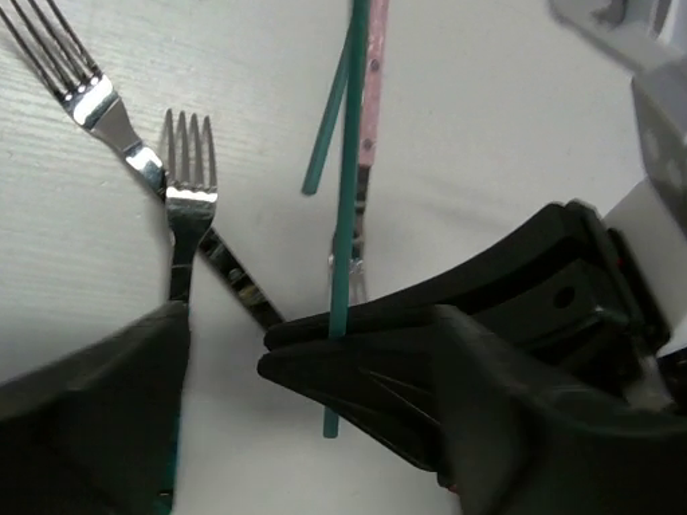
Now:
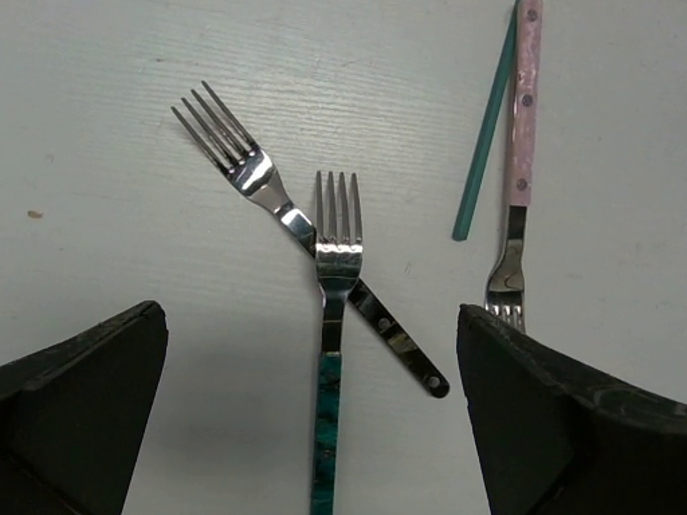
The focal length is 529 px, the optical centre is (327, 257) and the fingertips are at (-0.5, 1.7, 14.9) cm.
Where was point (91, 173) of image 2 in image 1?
out of view
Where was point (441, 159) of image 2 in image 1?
[294, 112]
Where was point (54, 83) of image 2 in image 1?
out of view
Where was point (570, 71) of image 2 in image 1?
[409, 46]
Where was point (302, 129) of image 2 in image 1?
[152, 62]
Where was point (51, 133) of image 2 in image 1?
out of view
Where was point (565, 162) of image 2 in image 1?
[402, 129]
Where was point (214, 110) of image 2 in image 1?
[49, 20]
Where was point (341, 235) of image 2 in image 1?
[194, 180]
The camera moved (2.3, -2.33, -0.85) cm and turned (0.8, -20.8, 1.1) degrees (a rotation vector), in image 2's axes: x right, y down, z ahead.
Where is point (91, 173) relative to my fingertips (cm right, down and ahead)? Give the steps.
In image 1: out of view, so can't triangulate
Depth: about 27.0 cm
Right of the camera: about -12.2 cm
Down from the camera: about -4.3 cm
From the fingertips = (right, down, depth) - fingertips = (-12.2, -4.3, 27.0) - (-0.5, 1.7, 14.9) = (-11.7, -6.0, 12.1) cm
If I closed now, would that point be between the fingertips? no
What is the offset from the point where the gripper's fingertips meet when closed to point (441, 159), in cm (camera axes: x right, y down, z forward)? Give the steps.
In image 1: (294, 112)
Lens distortion: small
With the camera's turn undone = (294, 112) rotated by (-0.8, 20.8, -1.1) degrees = (488, 113)
Parallax in x = 488 - 441 = 47 px
Pixels from centre = 488 - 327 = 161 px
Depth = (focal length * move right - pixels from centre * move ahead) / parallax = (529 * 2.3 - 161 * (-0.85)) / 47 = (1216.7 - (-136.85)) / 47 = 1353.55 / 47 = 28.8 cm
Right of the camera = (x - centre x) * depth / focal length = (441 - 327) * 28.8 / 529 = 6.2 cm
Down from the camera = (y - centre y) * depth / focal length = (159 - 257) * 28.8 / 529 = -5.3 cm
From the fingertips = (right, down, depth) - fingertips = (6.2, -5.3, 28.8) - (-0.5, 1.7, 14.9) = (6.7, -7.0, 13.9) cm
If I closed now, would that point be between the fingertips? no
